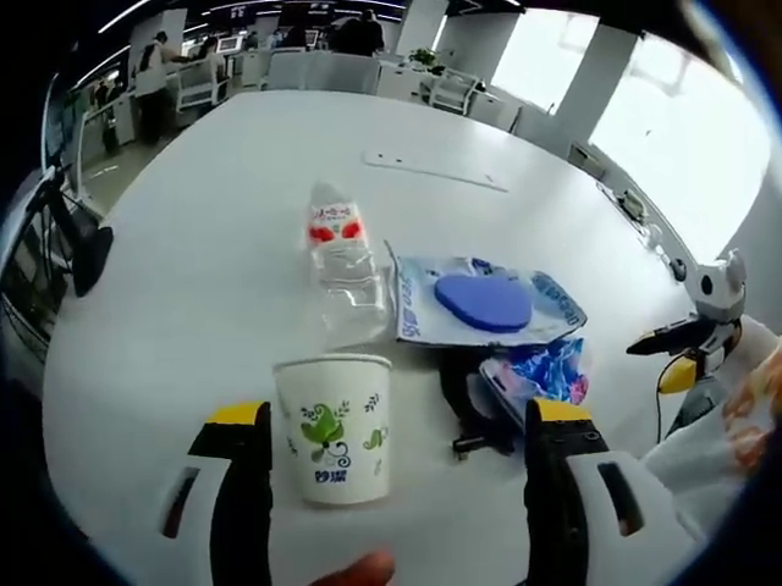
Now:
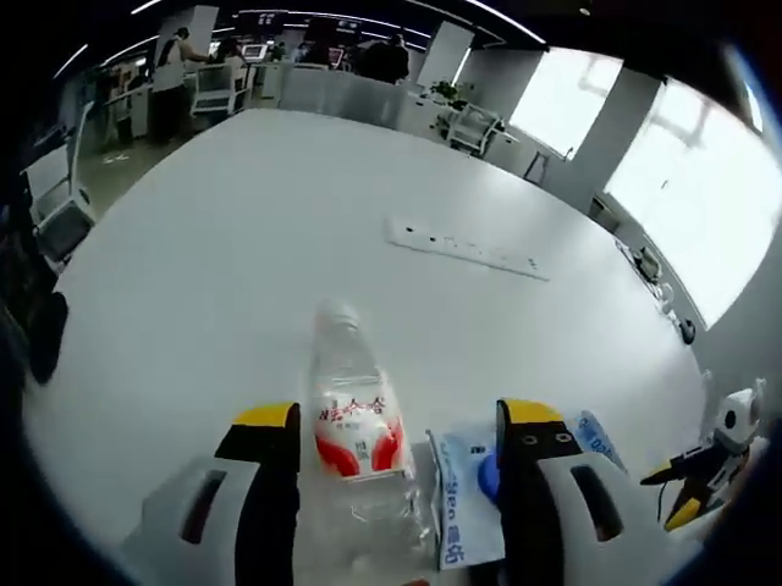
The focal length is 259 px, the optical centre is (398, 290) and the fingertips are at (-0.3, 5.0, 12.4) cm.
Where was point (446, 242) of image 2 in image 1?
[412, 162]
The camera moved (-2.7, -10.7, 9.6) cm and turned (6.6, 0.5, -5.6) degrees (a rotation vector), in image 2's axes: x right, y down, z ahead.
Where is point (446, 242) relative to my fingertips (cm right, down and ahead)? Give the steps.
In image 1: (412, 162)
Lens distortion: too large to triangulate
Depth ~ 35.1 cm
Right of the camera ~ 6.7 cm
Down from the camera ~ -6.7 cm
From the fingertips = (right, down, depth) - fingertips = (6.7, -6.7, 35.1) - (-0.3, 5.0, 12.4) = (7.0, -11.7, 22.7) cm
If I closed now, would that point be between the fingertips? no
